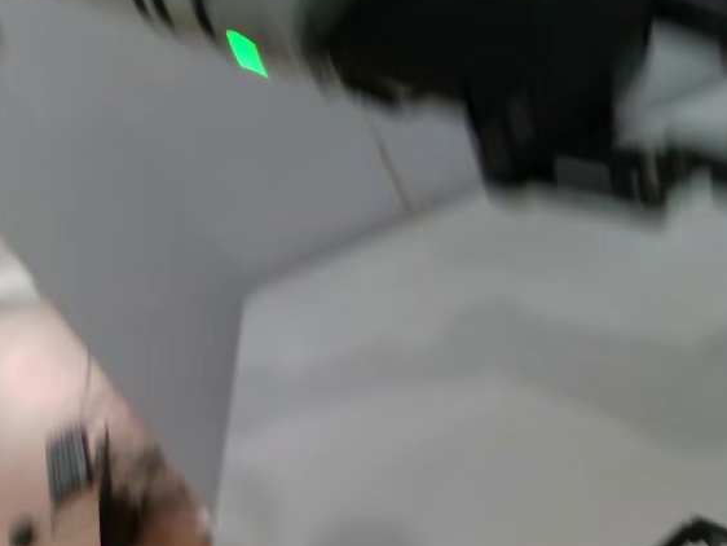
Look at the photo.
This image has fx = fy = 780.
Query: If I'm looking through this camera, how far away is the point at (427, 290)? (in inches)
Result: ~28.1 inches
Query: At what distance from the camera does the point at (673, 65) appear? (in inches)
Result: ~31.8 inches
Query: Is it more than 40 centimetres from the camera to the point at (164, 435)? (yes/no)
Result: Yes
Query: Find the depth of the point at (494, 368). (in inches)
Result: ~21.6 inches
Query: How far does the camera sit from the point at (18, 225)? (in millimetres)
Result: ~848 millimetres
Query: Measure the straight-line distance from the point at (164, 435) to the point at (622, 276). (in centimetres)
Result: ~61.6 centimetres
